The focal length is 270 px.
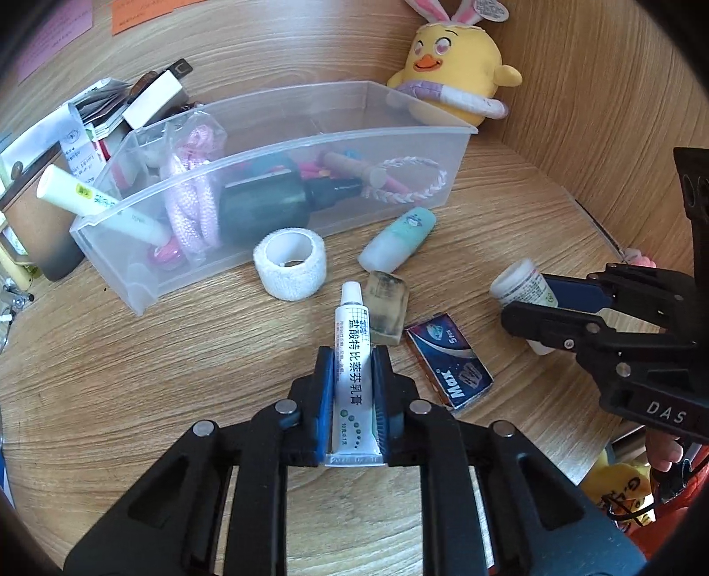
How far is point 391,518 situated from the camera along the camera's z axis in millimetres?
85

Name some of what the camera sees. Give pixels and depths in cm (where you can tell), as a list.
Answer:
- yellow plush chick [452,66]: 23.6 cm
- mint-green stick [397,239]: 16.7 cm
- gum packet [450,366]: 12.5 cm
- clear plastic bin [275,146]
- small amber block [388,313]: 13.8 cm
- white ointment tube [351,355]: 11.3 cm

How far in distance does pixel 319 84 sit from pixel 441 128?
157 mm

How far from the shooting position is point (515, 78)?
20.5 cm

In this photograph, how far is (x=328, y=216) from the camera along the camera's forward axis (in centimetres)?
16.9

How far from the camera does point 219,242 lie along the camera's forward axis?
14.2cm

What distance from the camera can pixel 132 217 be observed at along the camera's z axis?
9.6cm

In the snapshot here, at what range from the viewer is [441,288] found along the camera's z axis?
0.535 feet

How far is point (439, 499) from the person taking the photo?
45 millimetres

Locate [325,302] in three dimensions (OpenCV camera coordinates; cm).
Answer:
(-1.6, 0.8, 15.3)

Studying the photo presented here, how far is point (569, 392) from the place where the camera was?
0.119 meters

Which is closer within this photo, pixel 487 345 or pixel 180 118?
pixel 487 345

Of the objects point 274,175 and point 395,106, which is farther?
point 395,106

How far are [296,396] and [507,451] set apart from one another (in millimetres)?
72

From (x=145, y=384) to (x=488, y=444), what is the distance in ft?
0.539

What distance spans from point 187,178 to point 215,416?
11.3 cm

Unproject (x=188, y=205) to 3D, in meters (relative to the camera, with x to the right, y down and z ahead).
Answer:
(-0.082, -0.041, 0.112)

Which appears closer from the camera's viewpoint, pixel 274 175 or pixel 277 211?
pixel 274 175
